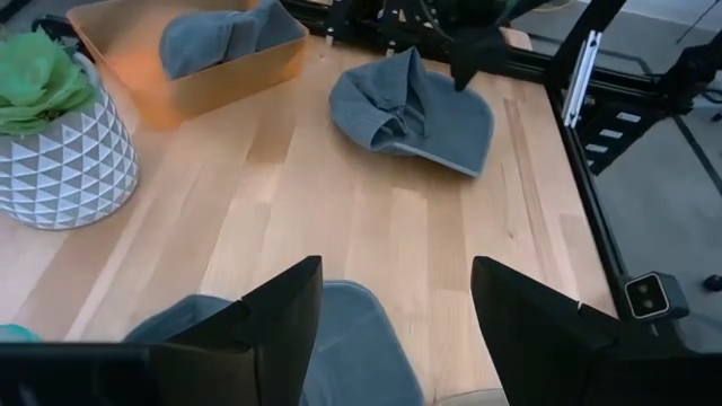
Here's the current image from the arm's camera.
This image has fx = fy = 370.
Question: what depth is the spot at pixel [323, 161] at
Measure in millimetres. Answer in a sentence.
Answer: From where the picture was taken, the spot at pixel [323, 161] is about 486 mm away.

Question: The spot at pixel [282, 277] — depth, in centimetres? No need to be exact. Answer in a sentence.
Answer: Measured from the camera, the spot at pixel [282, 277] is 9 cm away.

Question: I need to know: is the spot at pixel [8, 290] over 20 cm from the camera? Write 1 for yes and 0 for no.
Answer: 1

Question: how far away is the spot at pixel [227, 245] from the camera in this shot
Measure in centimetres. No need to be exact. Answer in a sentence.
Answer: The z-distance from the camera to the spot at pixel [227, 245] is 40 cm.

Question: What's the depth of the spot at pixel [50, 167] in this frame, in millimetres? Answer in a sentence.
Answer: The spot at pixel [50, 167] lies at roughly 305 mm from the camera.

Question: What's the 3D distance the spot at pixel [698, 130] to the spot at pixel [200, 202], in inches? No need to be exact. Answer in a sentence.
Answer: The spot at pixel [698, 130] and the spot at pixel [200, 202] are 121 in apart.

